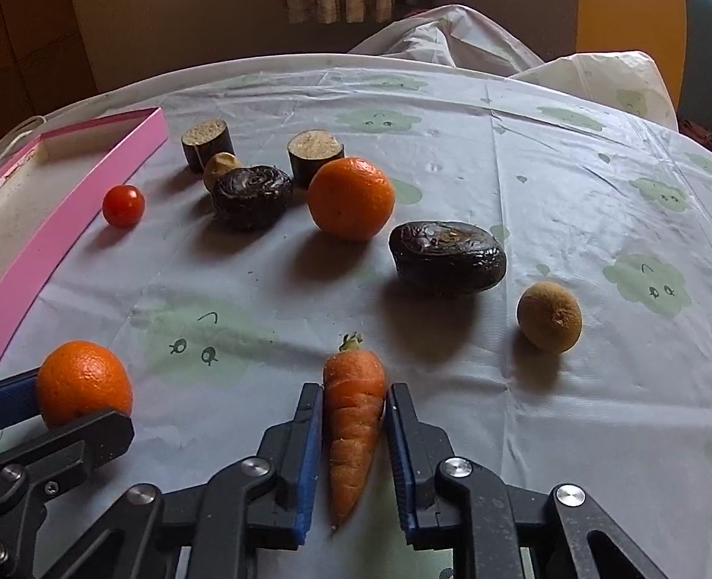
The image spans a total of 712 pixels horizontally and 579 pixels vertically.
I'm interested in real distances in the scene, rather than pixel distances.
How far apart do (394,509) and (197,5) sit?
4.968ft

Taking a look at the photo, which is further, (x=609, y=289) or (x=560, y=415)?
(x=609, y=289)

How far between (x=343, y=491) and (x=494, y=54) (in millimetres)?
747

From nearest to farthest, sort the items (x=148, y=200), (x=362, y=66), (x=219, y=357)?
(x=219, y=357)
(x=148, y=200)
(x=362, y=66)

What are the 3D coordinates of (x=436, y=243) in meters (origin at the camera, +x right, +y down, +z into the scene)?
(0.031, -0.018, 0.143)

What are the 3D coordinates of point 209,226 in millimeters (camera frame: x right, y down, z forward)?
(-82, -36, 198)

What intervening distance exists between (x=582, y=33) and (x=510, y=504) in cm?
108.4

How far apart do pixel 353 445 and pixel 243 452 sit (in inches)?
1.55

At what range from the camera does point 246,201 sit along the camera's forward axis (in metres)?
0.180

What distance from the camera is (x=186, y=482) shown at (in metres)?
0.106

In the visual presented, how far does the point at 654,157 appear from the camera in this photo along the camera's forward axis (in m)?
0.255

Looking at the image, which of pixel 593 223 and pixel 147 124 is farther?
pixel 147 124

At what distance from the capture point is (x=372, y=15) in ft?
2.695

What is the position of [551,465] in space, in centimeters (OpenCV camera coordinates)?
(6.7, 6.0, 10.6)

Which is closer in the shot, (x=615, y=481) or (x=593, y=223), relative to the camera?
(x=615, y=481)

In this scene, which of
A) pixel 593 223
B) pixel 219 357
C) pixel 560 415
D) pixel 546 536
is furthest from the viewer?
pixel 593 223

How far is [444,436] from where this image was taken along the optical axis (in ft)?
0.309

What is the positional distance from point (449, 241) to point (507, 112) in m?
0.223

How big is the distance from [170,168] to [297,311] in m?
0.180

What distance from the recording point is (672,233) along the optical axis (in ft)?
0.612

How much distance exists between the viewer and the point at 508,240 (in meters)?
0.182

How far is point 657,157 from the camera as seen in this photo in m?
0.256

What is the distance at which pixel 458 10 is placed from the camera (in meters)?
0.559
